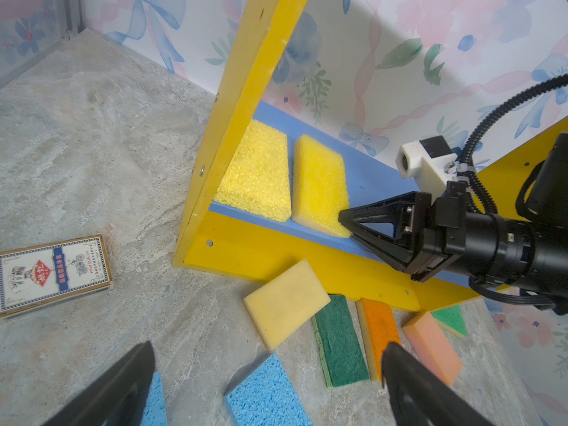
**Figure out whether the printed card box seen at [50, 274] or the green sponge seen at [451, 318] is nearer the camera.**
The printed card box.

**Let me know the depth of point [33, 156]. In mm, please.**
~281 millimeters.

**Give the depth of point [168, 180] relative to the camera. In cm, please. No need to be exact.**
~37 centimeters.

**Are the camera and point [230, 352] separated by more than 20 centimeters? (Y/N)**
Y.

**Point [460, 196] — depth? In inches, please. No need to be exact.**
~9 inches.

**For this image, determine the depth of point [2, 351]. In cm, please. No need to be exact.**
~19 centimeters.

